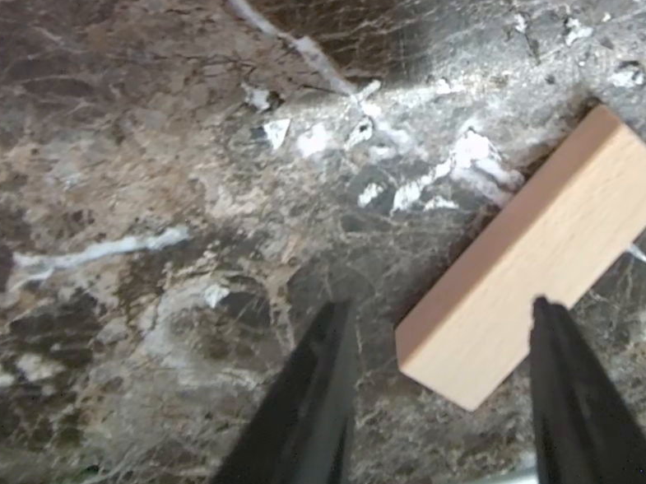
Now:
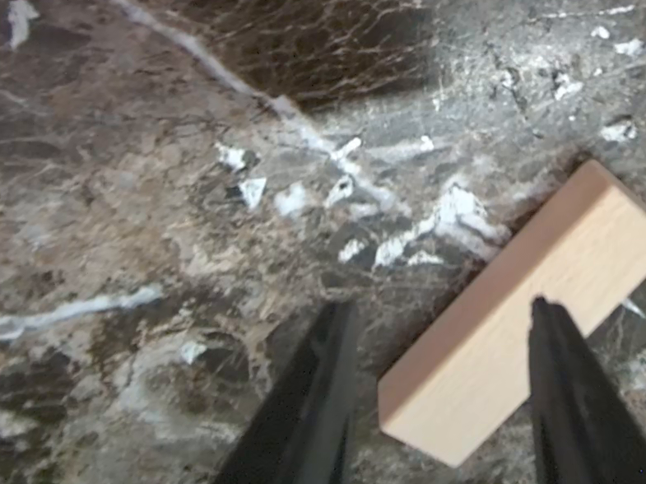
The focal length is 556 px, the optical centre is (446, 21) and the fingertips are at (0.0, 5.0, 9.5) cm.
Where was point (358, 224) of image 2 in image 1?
[377, 167]
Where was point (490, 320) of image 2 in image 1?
[502, 264]
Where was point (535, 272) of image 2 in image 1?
[546, 219]
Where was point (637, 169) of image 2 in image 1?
[644, 115]
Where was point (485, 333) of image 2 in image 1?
[498, 276]
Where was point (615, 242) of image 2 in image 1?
[623, 191]
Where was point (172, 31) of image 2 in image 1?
out of view
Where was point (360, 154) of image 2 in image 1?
[379, 96]
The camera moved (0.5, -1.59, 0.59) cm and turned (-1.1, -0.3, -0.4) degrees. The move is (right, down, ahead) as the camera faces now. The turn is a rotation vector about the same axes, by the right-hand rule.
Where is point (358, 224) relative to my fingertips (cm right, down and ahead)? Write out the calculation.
In image 1: (377, 167)
Lens distortion: small
With the camera's turn undone = (377, 167) rotated by (1.1, 0.3, 0.4) degrees = (379, 155)
Shift in y = 155 − 224 = -69 px
Pixels from centre = 155 − 21 = 134 px
Depth = (focal length × move down − pixels from centre × move ahead) / shift = (556 × (-1.59) − 134 × 0.59) / (-69) = (-884.04 − 79.06) / (-69) = -963.1 / (-69) = 14.0 cm
Right of the camera ≈ -2.2 cm
Down from the camera ≈ 4.8 cm
From the fingertips = (right, down, depth) − fingertips = (-2.2, 4.8, 14.0) − (0.0, 5.0, 9.5) = (-2.2, -0.2, 4.5) cm
Would the fingertips close on that exact spot? no
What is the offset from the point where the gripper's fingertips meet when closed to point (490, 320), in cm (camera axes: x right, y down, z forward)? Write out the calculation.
In image 1: (502, 264)
Lens distortion: small
With the camera's turn undone = (502, 264) rotated by (1.1, 0.3, 0.4) degrees = (503, 252)
Shift in y = 252 − 320 = -68 px
Pixels from centre = 252 − 21 = 231 px
Depth = (focal length × move down − pixels from centre × move ahead) / shift = (556 × (-1.59) − 231 × 0.59) / (-68) = (-884.04 − 136.29) / (-68) = -1020.33 / (-68) = 15.0 cm
Right of the camera ≈ 1.2 cm
Down from the camera ≈ 7.5 cm
From the fingertips = (right, down, depth) − fingertips = (1.2, 7.5, 15.0) − (0.0, 5.0, 9.5) = (1.2, 2.5, 5.5) cm
Would the fingertips close on that exact spot? no
